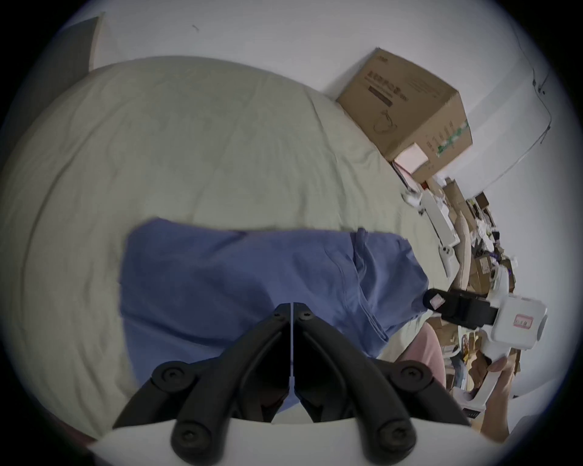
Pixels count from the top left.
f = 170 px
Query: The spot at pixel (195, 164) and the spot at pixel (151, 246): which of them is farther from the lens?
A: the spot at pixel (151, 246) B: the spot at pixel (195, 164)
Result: B
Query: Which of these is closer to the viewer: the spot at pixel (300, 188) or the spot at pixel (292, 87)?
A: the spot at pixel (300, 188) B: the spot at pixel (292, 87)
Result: A
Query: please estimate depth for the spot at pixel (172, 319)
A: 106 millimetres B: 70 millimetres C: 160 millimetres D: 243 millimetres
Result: A
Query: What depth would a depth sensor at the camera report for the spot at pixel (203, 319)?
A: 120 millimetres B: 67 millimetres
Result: A
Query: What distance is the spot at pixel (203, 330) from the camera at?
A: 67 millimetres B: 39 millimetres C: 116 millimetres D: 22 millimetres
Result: C
